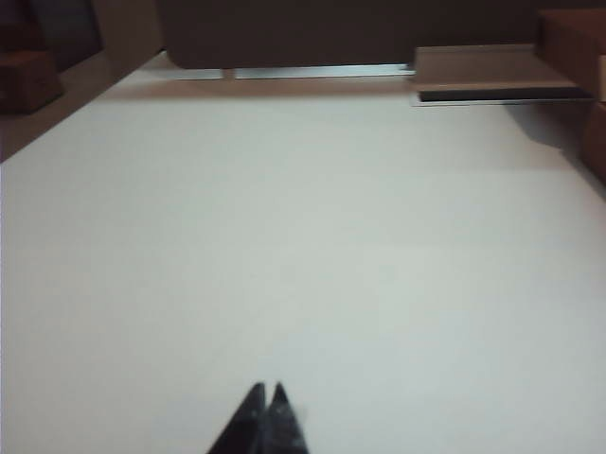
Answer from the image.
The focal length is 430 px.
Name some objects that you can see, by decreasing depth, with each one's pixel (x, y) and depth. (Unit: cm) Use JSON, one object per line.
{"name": "brown cardboard box", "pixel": [29, 80], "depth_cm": 277.4}
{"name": "brown cardboard box", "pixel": [573, 42], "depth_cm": 46.9}

